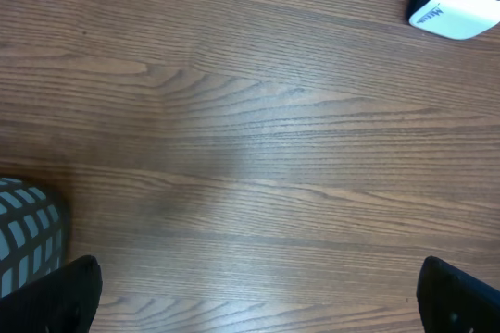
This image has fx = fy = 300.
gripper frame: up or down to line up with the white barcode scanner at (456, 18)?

Up.

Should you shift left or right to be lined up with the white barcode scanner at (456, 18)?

right

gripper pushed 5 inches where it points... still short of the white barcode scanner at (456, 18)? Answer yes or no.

Yes.

